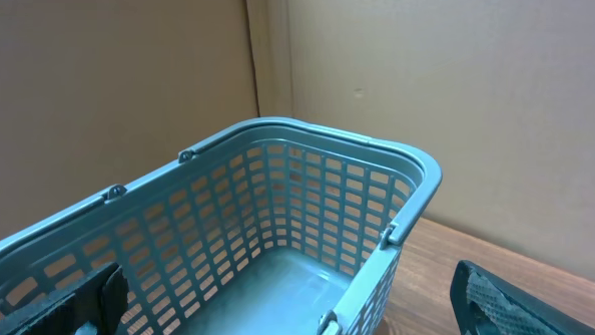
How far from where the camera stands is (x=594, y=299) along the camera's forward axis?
525 millimetres

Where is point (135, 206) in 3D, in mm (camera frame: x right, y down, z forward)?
(-192, 46, 379)

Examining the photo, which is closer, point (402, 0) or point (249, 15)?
point (402, 0)

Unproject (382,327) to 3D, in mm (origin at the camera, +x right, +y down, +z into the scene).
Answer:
(130, 246, 502)

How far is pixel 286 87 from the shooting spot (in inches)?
31.11

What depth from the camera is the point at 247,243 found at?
55.8cm

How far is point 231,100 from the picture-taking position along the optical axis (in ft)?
2.29

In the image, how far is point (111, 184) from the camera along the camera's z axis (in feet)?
1.78

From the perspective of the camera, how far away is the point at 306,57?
2.413 feet

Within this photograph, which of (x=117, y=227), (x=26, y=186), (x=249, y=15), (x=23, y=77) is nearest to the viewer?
(x=117, y=227)

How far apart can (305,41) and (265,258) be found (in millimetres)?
468

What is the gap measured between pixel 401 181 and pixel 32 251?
40.4 centimetres

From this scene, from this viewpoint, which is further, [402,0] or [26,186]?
[402,0]

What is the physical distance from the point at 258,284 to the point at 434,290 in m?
0.30

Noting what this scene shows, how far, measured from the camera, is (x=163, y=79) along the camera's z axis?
1.852ft

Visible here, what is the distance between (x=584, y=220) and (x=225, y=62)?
0.70m

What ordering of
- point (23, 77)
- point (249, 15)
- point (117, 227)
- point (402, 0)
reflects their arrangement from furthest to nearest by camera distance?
point (249, 15)
point (402, 0)
point (23, 77)
point (117, 227)

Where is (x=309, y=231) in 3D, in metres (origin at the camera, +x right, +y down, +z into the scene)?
(0.020, 0.113, 0.578)

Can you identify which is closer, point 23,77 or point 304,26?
point 23,77

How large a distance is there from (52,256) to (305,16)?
0.61 m

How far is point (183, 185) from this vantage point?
0.43 meters

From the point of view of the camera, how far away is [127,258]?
383 mm

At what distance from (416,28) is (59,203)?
0.65 m
